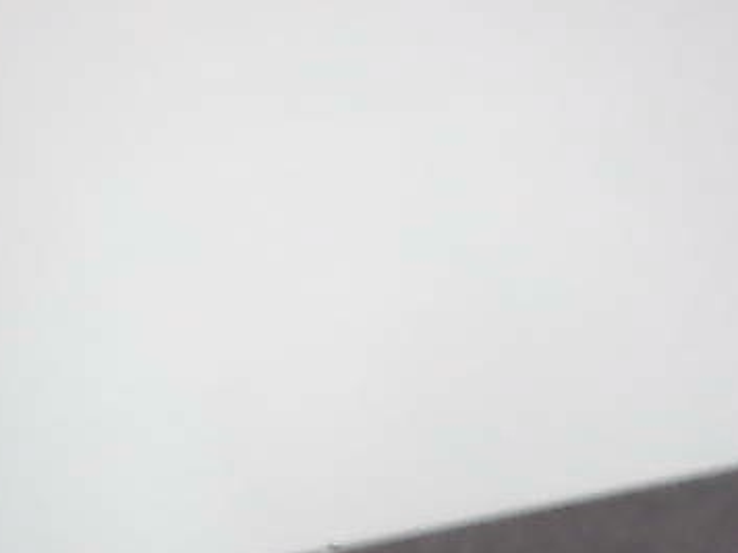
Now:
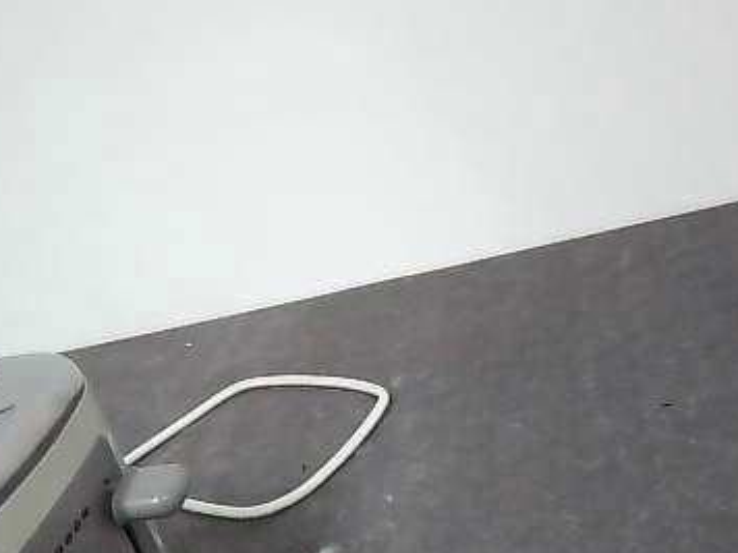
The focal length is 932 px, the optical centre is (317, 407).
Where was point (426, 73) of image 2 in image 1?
[279, 379]
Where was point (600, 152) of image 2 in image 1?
[438, 455]
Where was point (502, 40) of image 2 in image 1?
[348, 354]
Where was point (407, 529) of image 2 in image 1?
out of view
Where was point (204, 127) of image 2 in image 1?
[65, 417]
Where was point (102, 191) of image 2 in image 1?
out of view
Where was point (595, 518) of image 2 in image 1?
out of view
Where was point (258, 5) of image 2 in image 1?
[125, 312]
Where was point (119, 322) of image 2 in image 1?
out of view
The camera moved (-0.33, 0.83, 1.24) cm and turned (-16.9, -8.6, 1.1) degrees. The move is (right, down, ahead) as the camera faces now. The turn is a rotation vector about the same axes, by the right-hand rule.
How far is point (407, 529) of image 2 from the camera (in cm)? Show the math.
Same point in image 1: out of view, so can't triangulate
Depth by eye ≈ 51.5 cm
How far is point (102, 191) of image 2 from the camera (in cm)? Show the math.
Same point in image 1: out of view, so can't triangulate
Depth by eye ≈ 81.8 cm
